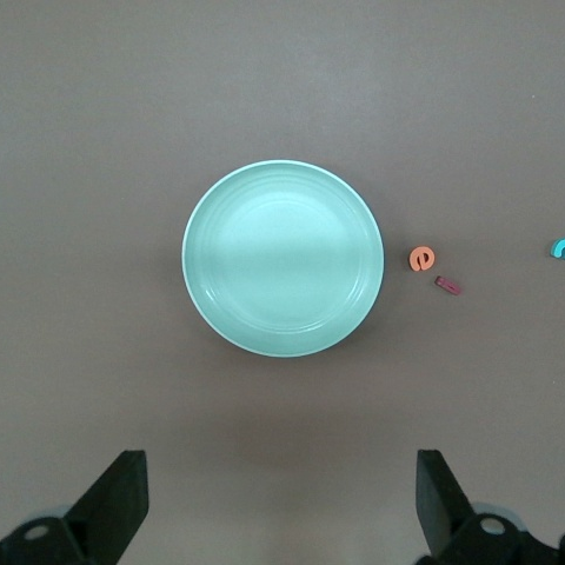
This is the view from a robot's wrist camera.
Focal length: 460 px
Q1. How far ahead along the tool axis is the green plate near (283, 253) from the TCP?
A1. Around 310mm to go.

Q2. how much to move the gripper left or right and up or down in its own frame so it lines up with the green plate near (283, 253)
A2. Move the gripper 20mm to the left and 70mm up.

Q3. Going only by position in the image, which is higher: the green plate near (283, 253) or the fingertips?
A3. The green plate near (283, 253) is higher in the image.

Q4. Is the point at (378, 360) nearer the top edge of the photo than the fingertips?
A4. Yes.

